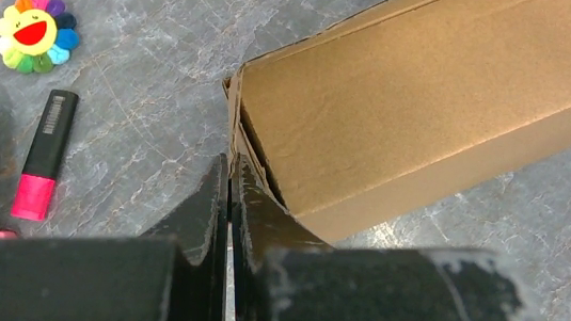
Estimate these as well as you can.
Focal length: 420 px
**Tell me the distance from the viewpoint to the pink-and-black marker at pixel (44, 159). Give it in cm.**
32.8 cm

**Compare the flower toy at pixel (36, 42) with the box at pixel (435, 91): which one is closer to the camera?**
The box

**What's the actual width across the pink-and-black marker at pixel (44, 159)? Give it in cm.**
2.6 cm

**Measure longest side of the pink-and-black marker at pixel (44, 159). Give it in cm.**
10.5 cm

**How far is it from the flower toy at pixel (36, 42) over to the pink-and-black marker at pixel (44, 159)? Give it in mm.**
102 mm

